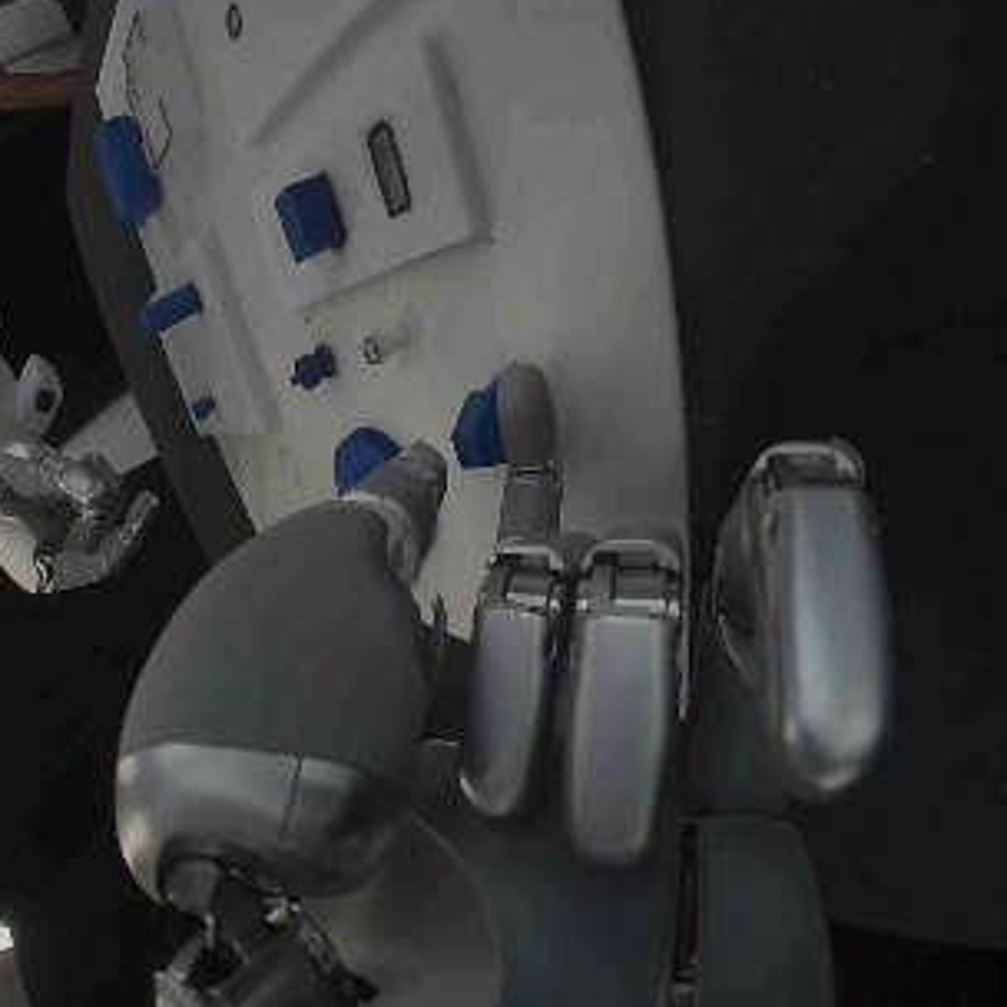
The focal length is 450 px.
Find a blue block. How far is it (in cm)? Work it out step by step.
Position in the image: (313, 223)
Endpoints: (298, 183), (321, 252)
Span in pixels = √((321 - 298)² + (252 - 183)²) = 73 px
Real span ≈ 2.2 cm
Depth = focal length × real span / span in pixels = 450 × 2.2 / 73 = 13.6 cm
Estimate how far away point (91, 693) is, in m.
1.00
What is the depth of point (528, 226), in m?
0.11
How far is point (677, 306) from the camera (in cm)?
10.2
